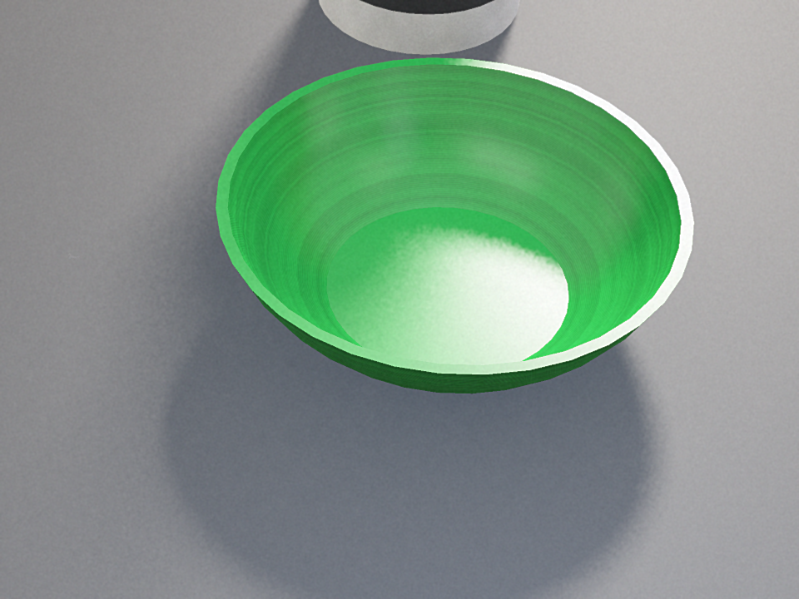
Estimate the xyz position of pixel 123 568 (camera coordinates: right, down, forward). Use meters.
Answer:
(-0.063, 0.062, 0.416)

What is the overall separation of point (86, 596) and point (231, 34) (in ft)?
0.708

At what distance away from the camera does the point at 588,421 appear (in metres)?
0.455

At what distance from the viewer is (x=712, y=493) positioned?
44.0 centimetres

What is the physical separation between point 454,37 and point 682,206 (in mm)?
125

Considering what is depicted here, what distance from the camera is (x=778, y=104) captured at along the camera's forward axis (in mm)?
551

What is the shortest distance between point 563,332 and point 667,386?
0.098 feet

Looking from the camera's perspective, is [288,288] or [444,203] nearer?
[288,288]

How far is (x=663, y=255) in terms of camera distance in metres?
0.460

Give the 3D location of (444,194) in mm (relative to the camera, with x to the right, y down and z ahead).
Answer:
(13, -29, 505)

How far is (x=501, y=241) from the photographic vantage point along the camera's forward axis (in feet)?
1.625

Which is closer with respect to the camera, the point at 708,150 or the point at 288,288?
the point at 288,288

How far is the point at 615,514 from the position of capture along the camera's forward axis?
1.423 ft

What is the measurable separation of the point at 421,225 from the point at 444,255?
0.014 metres

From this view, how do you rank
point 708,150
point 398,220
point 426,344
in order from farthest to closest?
point 708,150 > point 398,220 > point 426,344

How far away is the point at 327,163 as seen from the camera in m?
0.495

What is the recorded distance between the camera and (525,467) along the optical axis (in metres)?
0.443
